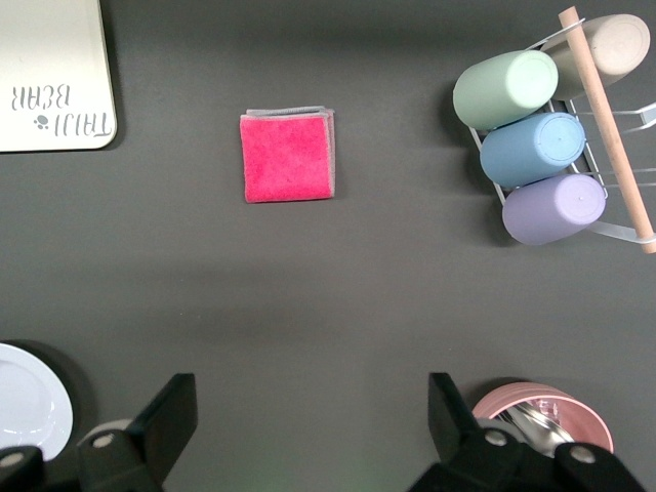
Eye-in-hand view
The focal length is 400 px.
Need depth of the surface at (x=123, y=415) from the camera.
63.3 cm.

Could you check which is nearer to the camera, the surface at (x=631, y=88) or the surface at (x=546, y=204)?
The surface at (x=546, y=204).

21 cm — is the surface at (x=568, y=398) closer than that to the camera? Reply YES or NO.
NO.

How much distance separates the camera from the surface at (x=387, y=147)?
53.6 cm.

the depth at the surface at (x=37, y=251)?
58.0 cm.

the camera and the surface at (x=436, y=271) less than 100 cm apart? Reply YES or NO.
YES.

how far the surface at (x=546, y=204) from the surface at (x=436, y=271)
19.1 cm.

